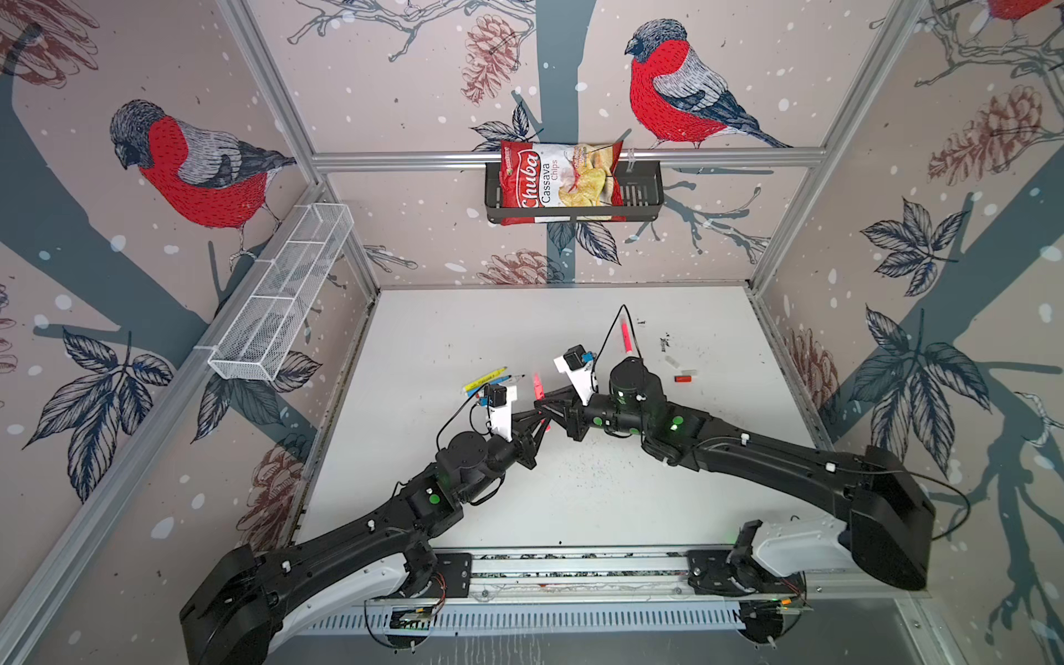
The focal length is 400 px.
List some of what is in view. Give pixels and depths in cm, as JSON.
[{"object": "red cassava chips bag", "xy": [532, 174], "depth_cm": 89.1}]
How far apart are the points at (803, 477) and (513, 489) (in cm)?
55.5
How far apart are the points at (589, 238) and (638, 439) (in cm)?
57.1
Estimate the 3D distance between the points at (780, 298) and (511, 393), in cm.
90.7
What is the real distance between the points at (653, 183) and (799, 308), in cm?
53.9
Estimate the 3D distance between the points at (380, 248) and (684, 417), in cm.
96.0
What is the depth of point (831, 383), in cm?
94.8
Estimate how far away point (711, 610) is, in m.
0.711
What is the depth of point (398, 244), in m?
1.161
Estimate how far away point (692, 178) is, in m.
1.019
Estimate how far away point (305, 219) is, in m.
0.886
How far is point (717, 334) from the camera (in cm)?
112.0
